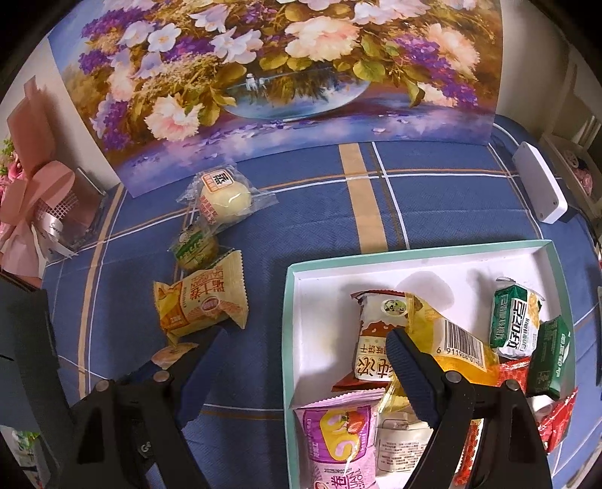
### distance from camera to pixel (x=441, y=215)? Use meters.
Pixel (x=441, y=215) sits 0.209 meters from the camera.

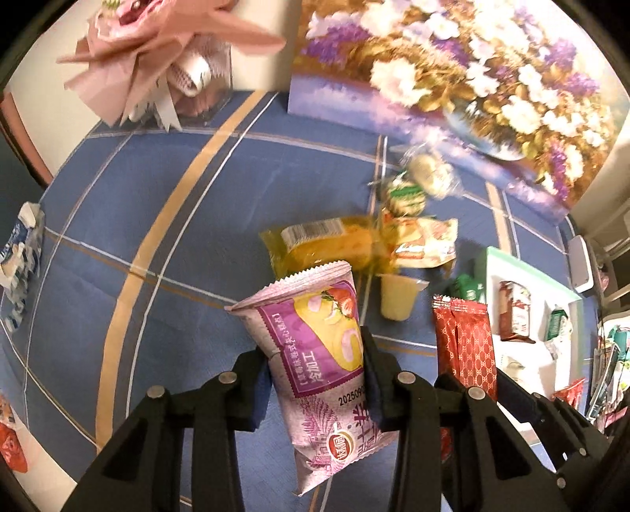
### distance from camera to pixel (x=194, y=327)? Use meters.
Pixel (x=194, y=327) sits 0.198 meters from the camera.

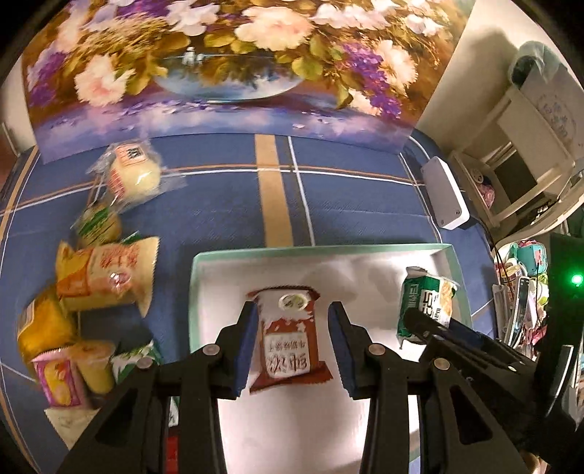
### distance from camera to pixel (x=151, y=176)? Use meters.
Pixel (x=151, y=176) sits 0.170 meters from the camera.

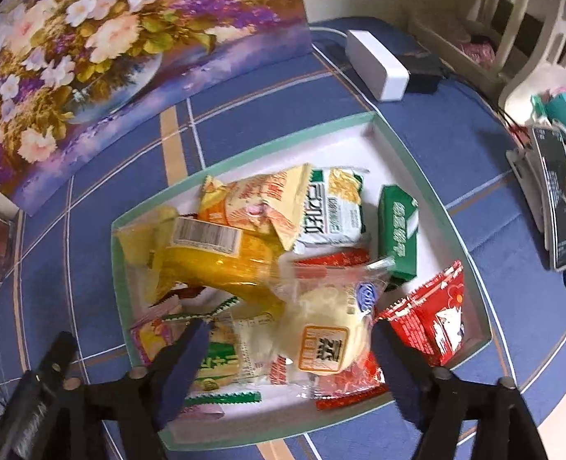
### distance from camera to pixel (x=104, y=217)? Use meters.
Pixel (x=104, y=217) sits 0.269 meters from the camera.

